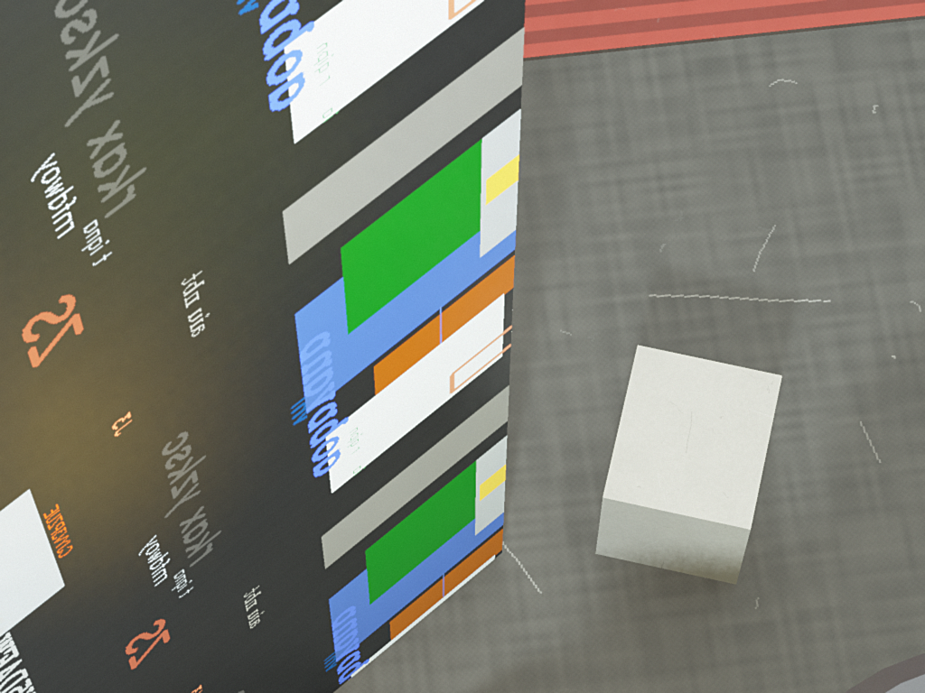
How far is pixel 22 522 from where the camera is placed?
1.223 feet

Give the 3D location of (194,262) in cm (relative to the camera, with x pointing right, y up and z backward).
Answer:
(-3.3, 1.0, -35.2)

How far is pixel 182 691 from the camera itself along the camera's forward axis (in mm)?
471

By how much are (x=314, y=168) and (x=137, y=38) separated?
59 millimetres

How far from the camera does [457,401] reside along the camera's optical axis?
1.515 ft

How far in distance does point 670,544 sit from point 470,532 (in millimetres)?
39

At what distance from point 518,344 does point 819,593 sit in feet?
0.25

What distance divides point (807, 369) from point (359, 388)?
0.529 feet

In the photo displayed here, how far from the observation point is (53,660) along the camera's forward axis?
418mm

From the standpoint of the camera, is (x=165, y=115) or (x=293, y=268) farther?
(x=293, y=268)

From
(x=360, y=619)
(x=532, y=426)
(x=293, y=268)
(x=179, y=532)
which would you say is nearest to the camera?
(x=293, y=268)

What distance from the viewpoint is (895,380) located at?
0.56 metres

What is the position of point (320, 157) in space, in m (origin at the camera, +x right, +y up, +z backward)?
(-0.018, 0.023, -0.355)

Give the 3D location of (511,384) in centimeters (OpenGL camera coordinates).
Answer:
(1.0, -0.8, -56.2)

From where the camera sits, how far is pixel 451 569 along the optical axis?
531 millimetres

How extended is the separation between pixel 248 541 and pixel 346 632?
76mm

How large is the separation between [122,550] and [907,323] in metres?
0.21

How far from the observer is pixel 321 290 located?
1.270 feet

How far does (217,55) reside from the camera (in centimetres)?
31.6

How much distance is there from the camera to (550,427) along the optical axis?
21.99 inches

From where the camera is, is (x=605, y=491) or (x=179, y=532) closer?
(x=179, y=532)

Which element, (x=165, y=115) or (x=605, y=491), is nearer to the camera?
(x=165, y=115)

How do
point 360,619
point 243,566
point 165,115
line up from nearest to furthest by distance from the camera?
point 165,115, point 243,566, point 360,619
